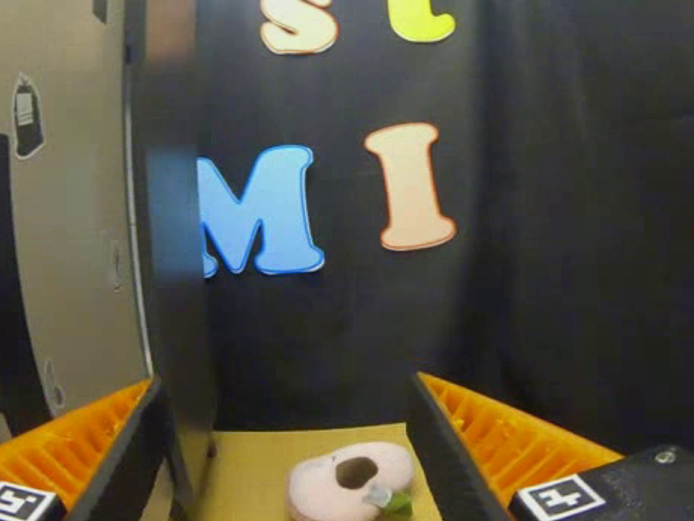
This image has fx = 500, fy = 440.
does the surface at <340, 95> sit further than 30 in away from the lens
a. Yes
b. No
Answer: b
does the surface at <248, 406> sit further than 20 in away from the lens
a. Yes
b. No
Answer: b
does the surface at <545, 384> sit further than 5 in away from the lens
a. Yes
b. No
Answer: a
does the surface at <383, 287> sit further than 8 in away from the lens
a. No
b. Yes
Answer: b
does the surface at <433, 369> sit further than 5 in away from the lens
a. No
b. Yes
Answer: b
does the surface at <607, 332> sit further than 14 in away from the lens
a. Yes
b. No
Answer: b
